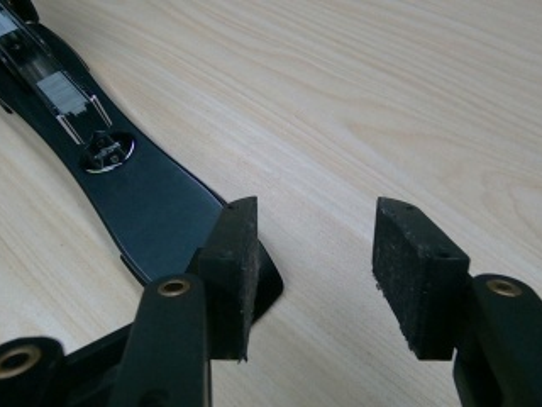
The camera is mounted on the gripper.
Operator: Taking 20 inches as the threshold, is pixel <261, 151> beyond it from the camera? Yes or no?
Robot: no
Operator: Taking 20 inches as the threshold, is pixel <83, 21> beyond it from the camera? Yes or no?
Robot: no
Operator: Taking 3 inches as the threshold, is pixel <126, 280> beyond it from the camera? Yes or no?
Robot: yes
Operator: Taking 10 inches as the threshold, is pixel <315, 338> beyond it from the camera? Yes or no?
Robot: no
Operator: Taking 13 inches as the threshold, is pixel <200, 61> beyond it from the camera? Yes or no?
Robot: no
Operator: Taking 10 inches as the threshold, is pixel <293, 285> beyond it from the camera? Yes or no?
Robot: no
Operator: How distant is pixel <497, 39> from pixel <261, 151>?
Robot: 6.9 inches
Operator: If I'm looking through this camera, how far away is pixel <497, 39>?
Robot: 9.1 inches
